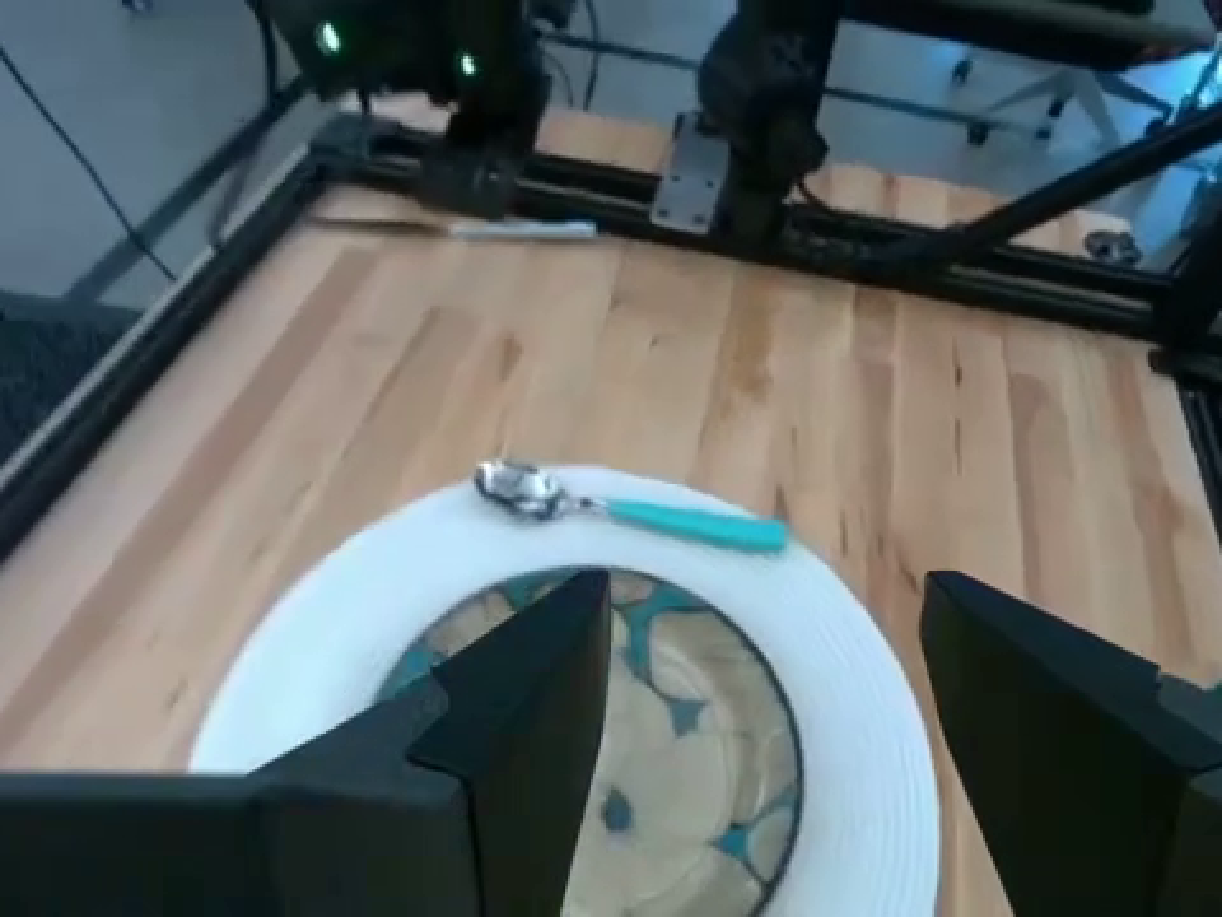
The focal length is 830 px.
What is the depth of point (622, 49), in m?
2.588
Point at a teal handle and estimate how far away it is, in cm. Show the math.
Pixel: (739, 533)
Edges: (610, 515), (787, 539)
Size in the image = √((787 − 610)² + (539 − 515)²) = 179 px
Actual size ≈ 11.0 cm
Distance = focal length × actual size ÷ size in the image = 830 × 11.0 ÷ 179 = 51.0 cm
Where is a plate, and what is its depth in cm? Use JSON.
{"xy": [688, 826], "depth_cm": 39.6}
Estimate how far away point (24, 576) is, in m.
0.450
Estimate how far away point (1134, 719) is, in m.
0.065
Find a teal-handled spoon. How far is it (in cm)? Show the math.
Pixel: (515, 485)
Edges: (475, 480), (783, 548)
Size in the image = √((783 − 475)² + (548 − 480)²) = 315 px
Actual size ≈ 19.2 cm
Distance = focal length × actual size ÷ size in the image = 830 × 19.2 ÷ 315 = 50.6 cm
